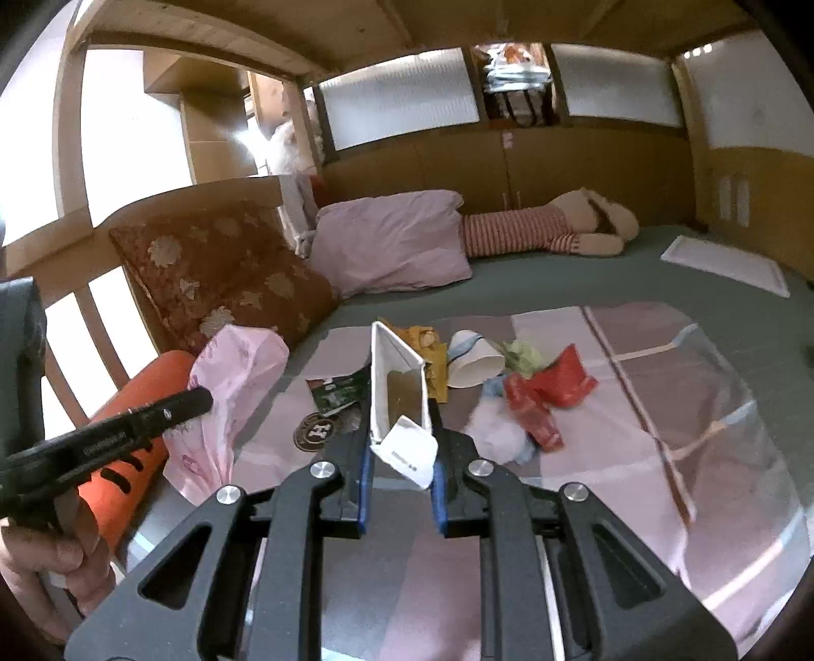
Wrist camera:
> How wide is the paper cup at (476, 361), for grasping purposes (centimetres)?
8.6 cm
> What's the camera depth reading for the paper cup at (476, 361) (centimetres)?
43.4 cm
